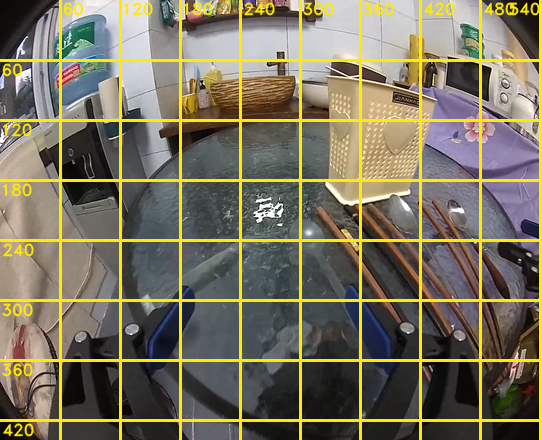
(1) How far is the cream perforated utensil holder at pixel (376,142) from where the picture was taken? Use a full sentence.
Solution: Seen from the camera, the cream perforated utensil holder at pixel (376,142) lies at a depth of 19.8 centimeters.
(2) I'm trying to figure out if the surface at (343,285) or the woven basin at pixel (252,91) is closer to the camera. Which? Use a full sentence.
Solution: Of the surface at (343,285) and the woven basin at pixel (252,91), the one in front from the camera's view is the surface at (343,285).
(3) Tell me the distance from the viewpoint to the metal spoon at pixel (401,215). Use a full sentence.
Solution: The z-distance from the camera to the metal spoon at pixel (401,215) is 21.2 centimeters.
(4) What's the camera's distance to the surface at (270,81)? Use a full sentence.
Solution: From the viewpoint of this photo, the surface at (270,81) is 65.3 centimeters away.
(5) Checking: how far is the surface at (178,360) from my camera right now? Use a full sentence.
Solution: From where the picture was taken, the surface at (178,360) is about 12.5 centimeters away.
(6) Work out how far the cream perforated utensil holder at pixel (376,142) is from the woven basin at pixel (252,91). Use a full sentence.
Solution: The distance from the cream perforated utensil holder at pixel (376,142) to the woven basin at pixel (252,91) is 66.6 centimeters.
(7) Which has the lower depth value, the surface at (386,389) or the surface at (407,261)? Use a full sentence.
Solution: In the depth comparison of the surface at (386,389) and the surface at (407,261), the closer one is the surface at (386,389).
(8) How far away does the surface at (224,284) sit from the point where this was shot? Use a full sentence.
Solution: Seen from the camera, the surface at (224,284) lies at a depth of 17.9 centimeters.
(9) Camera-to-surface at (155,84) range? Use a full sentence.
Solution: From the viewpoint of this photo, the surface at (155,84) is 61.5 centimeters away.
